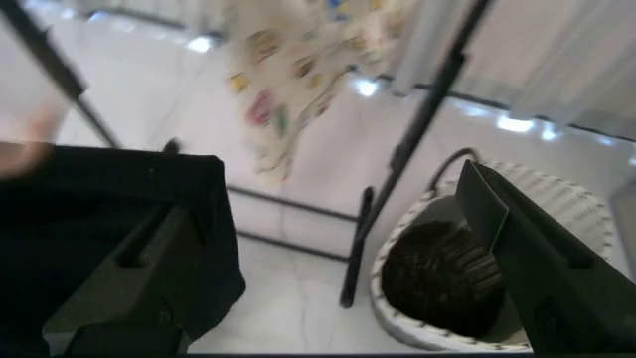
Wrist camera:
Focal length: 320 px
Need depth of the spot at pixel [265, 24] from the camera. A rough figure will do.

0.3m

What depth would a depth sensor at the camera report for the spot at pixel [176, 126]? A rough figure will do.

1.2m

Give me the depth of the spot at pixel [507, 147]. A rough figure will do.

1.3m

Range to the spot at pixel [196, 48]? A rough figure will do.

1.5m

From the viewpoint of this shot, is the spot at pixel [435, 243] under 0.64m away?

nope

